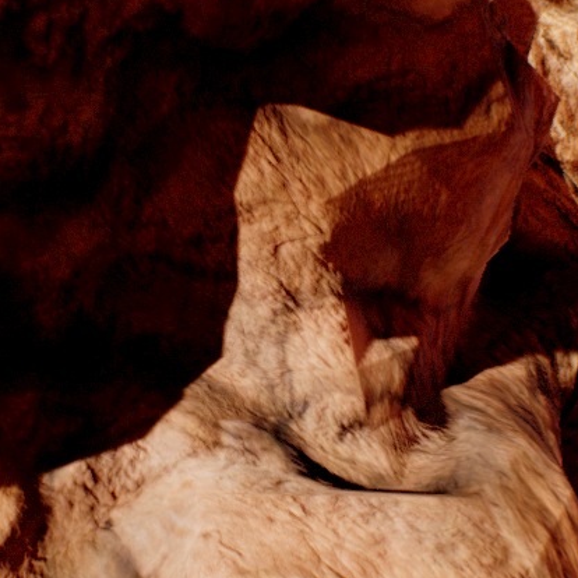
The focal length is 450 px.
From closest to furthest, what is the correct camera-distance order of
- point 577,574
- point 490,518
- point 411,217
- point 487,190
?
point 490,518 < point 577,574 < point 411,217 < point 487,190

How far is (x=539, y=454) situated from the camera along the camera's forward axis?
322 cm

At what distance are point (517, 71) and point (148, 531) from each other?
17.5 ft

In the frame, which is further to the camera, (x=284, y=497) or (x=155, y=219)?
(x=155, y=219)

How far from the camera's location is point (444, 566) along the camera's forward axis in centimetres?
215

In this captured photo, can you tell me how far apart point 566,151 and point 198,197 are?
12.5 meters

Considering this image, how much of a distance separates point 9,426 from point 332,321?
199 cm

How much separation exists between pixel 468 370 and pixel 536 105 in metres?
5.54

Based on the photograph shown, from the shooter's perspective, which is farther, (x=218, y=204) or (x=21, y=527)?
(x=218, y=204)

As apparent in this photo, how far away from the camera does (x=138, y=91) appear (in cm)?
303

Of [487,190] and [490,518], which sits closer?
[490,518]

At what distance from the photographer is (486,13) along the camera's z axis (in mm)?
4593

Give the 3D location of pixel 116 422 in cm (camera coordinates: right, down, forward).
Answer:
(-97, 75, 240)

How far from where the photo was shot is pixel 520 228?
11676 mm

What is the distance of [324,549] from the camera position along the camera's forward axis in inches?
82.4

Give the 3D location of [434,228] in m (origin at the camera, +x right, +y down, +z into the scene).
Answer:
(1.21, -0.51, 3.93)

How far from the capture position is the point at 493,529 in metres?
2.29

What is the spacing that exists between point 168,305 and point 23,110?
154 cm

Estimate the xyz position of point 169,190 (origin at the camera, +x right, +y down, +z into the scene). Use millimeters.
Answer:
(-844, -685, 3042)

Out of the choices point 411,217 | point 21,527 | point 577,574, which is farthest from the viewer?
point 411,217

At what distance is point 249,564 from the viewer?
2.00 meters

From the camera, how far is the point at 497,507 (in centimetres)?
243

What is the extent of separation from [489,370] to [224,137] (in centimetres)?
350
